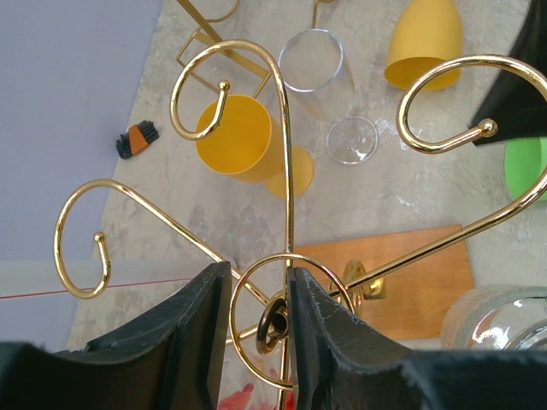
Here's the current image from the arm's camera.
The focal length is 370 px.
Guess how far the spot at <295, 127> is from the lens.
Estimated at 515 mm.
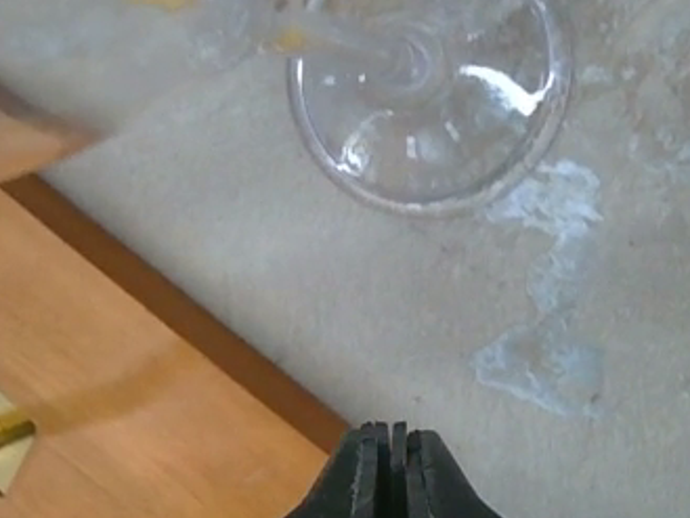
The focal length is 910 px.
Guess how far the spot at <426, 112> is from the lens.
Estimated at 215 mm.
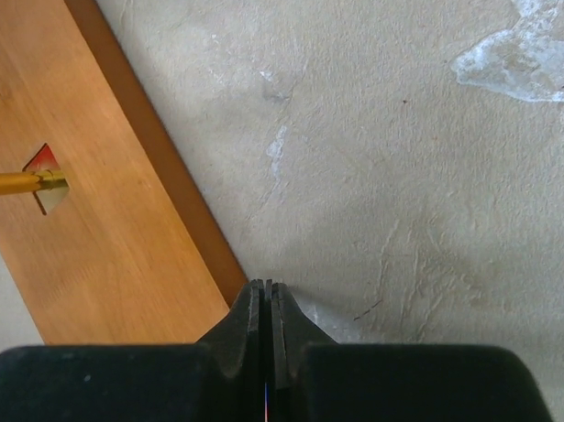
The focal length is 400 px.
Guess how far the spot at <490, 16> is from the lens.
Estimated at 116 mm.
